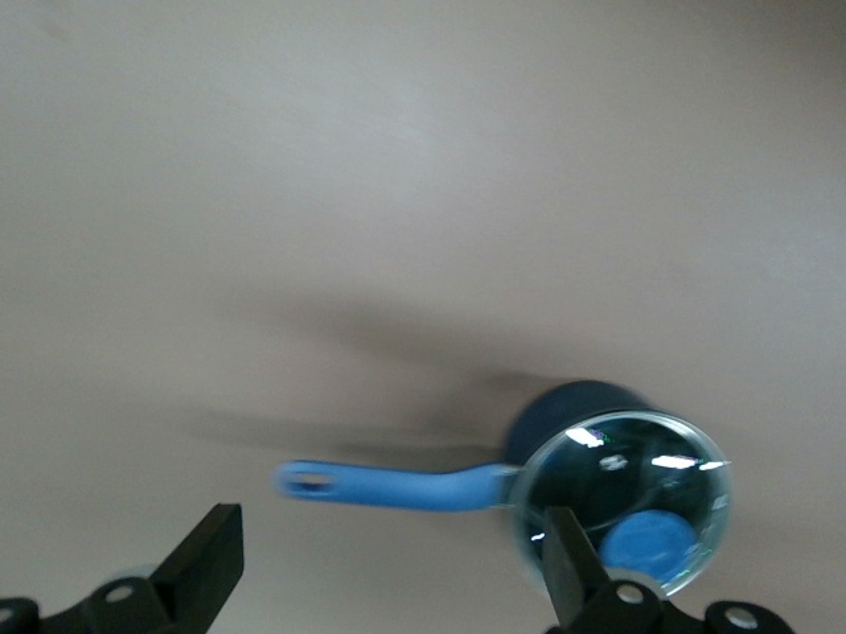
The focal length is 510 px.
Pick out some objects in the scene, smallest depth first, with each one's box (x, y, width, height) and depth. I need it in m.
- blue saucepan: [274, 380, 456, 214]; 0.387 m
- glass pot lid: [510, 411, 221, 183]; 0.387 m

